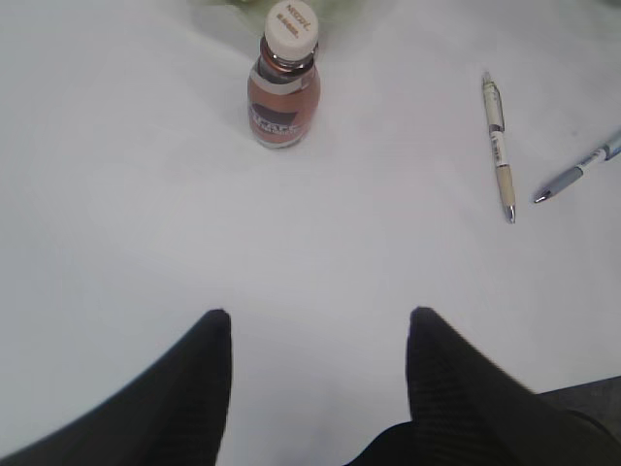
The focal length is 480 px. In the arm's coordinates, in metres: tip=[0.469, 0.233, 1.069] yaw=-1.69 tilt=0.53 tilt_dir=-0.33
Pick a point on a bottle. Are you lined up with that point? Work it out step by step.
Bottle: at (283, 82)
Going straight down, the gripper lands at: (273, 306)
Error right in the picture ≈ 0.000 m
Error up in the picture ≈ 0.153 m
Picture right, in the arm's axes = (cos(yaw), sin(yaw)) = (cos(-1.69), sin(-1.69)) = (-0.119, -0.993)
Picture up, in the arm's axes = (-sin(yaw), cos(yaw)) = (0.993, -0.119)
Move = error right * picture right + error up * picture up = 0.000 * (-0.119, -0.993) + 0.153 * (0.993, -0.119) = (0.152, -0.018) m
Goal = tip + move = (0.469, 0.233) + (0.152, -0.018) = (0.621, 0.215) m
Length of the move = sqrt(0.152^2 + (-0.018)^2) = 0.153 m
Lined up (within 0.02 m)? 0.153 >= 0.02, so no
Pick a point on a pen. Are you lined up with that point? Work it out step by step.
Pen: at (492, 101)
Going straight down, the gripper lands at: (273, 306)
Error right in the picture ≈ 0.209 m
Error up in the picture ≈ 0.197 m
Picture right, in the arm's axes = (cos(yaw), sin(yaw)) = (cos(-1.69), sin(-1.69)) = (-0.119, -0.993)
Picture up, in the arm's axes = (-sin(yaw), cos(yaw)) = (0.993, -0.119)
Move = error right * picture right + error up * picture up = 0.209 * (-0.119, -0.993) + 0.197 * (0.993, -0.119) = (0.171, -0.231) m
Goal = tip + move = (0.469, 0.233) + (0.171, -0.231) = (0.640, 0.002) m
Length of the move = sqrt(0.171^2 + (-0.231)^2) = 0.287 m
Lined up (within 0.02 m)? 0.287 >= 0.02, so no
